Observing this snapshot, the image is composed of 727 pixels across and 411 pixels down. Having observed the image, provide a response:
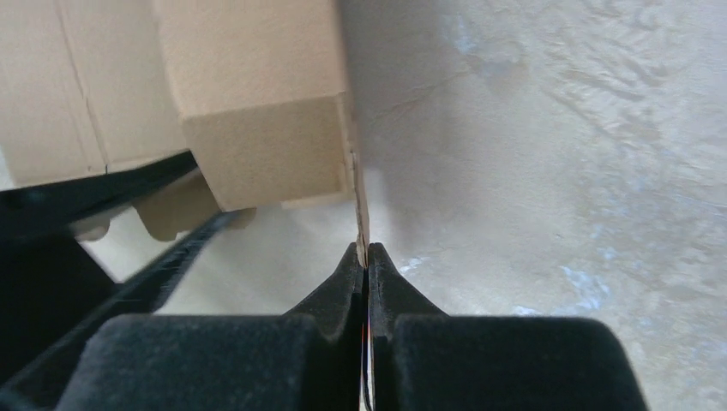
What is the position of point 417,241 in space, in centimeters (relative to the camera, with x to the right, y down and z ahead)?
(2.9, 1.8, 22.8)

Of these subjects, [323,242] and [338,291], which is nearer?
[338,291]

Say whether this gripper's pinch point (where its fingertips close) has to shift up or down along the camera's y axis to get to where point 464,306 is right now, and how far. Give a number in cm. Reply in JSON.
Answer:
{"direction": "down", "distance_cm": 4.3}

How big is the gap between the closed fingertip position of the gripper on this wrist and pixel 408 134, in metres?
0.092

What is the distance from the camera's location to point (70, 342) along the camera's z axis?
0.401 feet

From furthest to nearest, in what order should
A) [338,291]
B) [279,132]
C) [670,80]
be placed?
[670,80] → [279,132] → [338,291]

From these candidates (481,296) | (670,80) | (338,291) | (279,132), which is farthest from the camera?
(481,296)

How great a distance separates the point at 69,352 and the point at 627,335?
0.264 metres

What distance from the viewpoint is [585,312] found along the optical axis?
214 millimetres

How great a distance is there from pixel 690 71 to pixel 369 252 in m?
0.182

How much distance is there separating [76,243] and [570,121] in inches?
10.03

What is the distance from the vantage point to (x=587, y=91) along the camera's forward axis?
190mm

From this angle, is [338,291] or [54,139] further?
[54,139]

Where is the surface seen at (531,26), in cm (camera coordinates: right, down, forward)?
(8.2, -9.5, 18.9)

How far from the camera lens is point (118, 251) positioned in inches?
11.21

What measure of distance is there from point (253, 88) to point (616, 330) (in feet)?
0.754

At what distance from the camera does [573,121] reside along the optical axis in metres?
0.194

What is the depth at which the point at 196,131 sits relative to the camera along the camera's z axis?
0.111 m

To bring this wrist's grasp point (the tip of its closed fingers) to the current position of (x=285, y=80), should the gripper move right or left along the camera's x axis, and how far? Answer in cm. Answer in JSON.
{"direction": "left", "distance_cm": 2.3}

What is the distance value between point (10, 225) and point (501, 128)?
0.213m

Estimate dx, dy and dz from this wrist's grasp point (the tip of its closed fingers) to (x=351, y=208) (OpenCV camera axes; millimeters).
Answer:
(-11, -17, 84)

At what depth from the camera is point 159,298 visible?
150 mm

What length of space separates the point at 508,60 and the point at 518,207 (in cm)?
8.0

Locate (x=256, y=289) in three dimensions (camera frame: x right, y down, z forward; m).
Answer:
(-0.081, 0.055, 0.263)

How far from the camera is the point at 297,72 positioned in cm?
10.9

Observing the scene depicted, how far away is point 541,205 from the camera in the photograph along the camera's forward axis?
20.7 centimetres

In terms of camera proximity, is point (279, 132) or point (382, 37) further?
point (382, 37)
